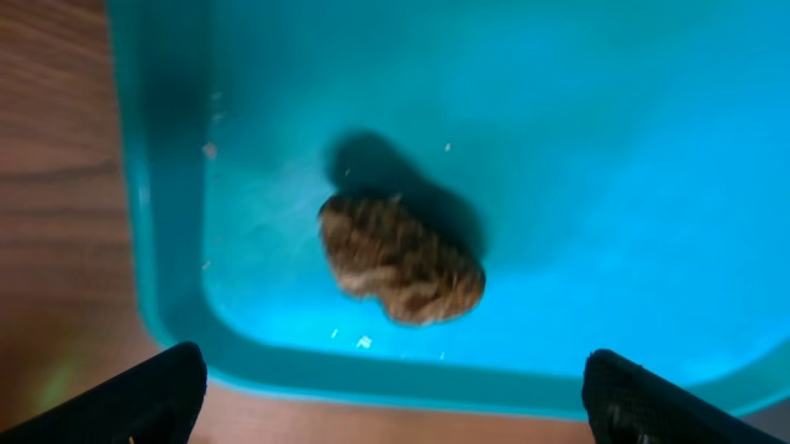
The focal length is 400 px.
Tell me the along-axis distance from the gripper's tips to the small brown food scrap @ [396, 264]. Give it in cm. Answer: Looks like 2 cm.
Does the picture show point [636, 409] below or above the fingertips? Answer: In the picture, point [636, 409] is below the fingertips.
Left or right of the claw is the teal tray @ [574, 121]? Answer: Pretty sure it's right.
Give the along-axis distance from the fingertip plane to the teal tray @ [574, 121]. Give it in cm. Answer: About 5 cm, forward only.
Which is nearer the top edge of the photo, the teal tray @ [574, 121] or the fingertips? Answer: The teal tray @ [574, 121] is nearer the top of the photo than the fingertips.
